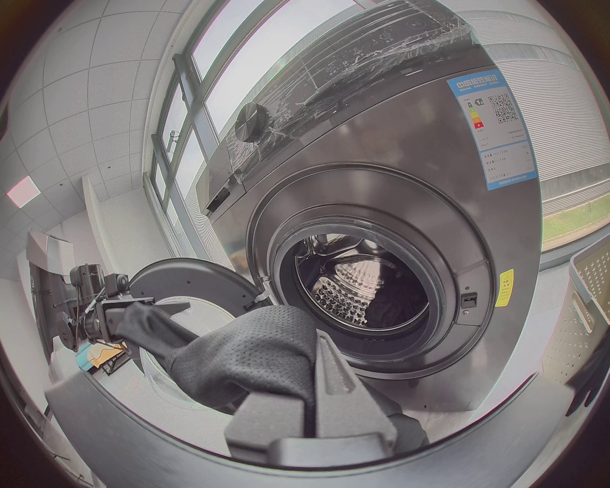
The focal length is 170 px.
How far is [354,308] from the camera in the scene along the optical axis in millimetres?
550

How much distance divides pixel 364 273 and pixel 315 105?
0.534m

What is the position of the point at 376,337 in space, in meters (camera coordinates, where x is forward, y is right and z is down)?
(0.343, 0.170, 0.224)

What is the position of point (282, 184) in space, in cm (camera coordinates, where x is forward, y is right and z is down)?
(22.9, -3.3, -8.5)

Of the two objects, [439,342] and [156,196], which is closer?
[439,342]

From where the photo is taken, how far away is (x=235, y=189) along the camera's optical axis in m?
0.284

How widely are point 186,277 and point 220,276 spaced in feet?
0.244

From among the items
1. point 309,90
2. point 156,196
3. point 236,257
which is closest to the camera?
point 309,90

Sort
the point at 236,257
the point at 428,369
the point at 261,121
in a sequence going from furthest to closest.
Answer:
the point at 236,257, the point at 428,369, the point at 261,121

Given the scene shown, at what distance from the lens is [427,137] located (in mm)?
115

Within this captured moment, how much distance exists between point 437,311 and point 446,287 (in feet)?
0.134

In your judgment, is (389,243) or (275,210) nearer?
(389,243)

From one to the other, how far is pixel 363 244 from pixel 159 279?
559 mm

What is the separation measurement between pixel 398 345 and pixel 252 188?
0.404 meters

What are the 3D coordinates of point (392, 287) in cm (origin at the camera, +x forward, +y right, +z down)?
(43.6, 25.2, 12.8)

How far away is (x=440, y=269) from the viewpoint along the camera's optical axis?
0.164 metres

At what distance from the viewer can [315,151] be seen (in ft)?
0.590

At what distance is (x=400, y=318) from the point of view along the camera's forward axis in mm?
348

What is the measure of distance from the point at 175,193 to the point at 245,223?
8.952 feet

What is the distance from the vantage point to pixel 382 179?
15.9cm

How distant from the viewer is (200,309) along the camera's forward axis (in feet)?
1.034

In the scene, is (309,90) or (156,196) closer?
(309,90)

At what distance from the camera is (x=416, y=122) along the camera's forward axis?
113 millimetres
